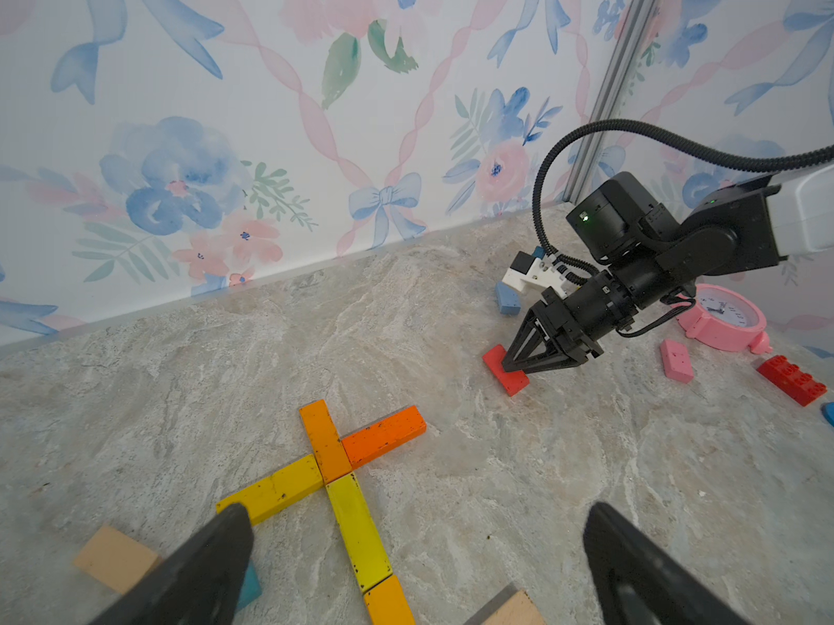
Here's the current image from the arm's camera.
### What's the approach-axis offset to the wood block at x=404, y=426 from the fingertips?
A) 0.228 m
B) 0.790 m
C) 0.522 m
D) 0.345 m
A

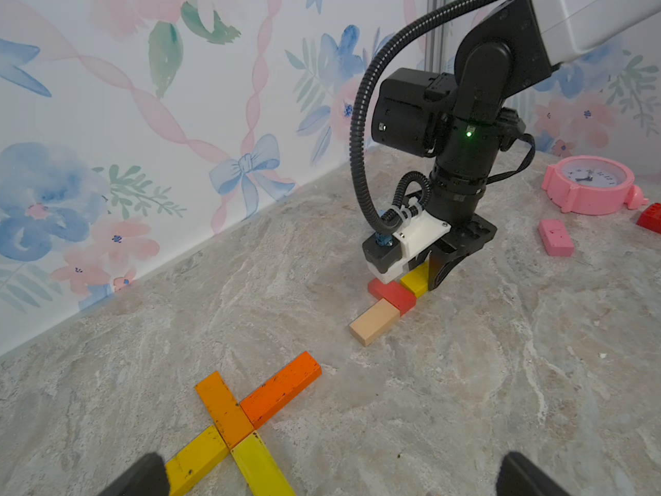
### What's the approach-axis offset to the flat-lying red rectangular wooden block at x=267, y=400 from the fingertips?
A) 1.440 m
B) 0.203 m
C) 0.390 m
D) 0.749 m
B

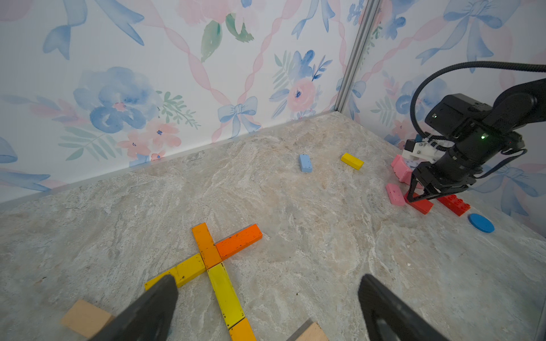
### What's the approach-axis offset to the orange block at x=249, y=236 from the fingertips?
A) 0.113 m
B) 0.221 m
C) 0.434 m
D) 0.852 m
B

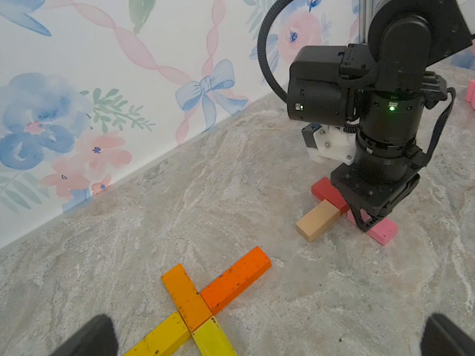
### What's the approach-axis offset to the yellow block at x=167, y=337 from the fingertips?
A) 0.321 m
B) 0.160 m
B

